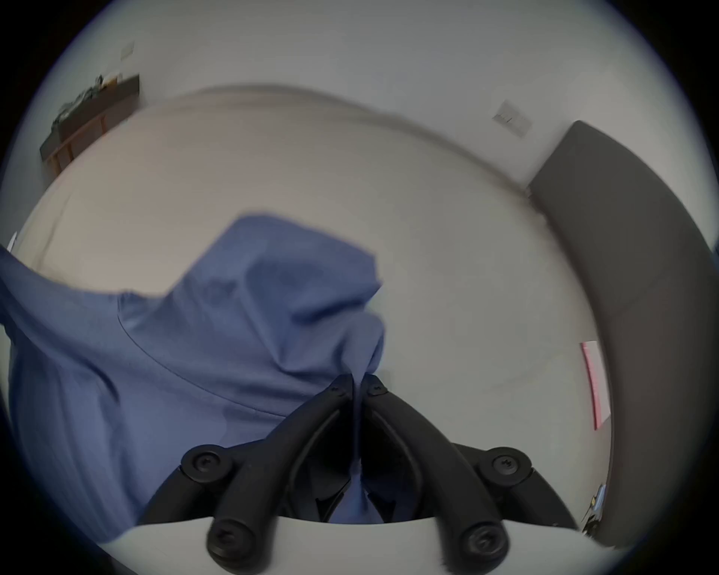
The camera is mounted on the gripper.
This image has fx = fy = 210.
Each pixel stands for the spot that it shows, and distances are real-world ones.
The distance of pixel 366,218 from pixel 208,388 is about 251 millimeters.
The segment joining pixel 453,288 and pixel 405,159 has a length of 343 millimeters.
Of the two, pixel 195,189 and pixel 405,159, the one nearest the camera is pixel 195,189.
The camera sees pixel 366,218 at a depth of 266 millimeters.
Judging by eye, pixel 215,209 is 205 millimeters from the camera.
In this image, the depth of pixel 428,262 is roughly 258 millimeters.
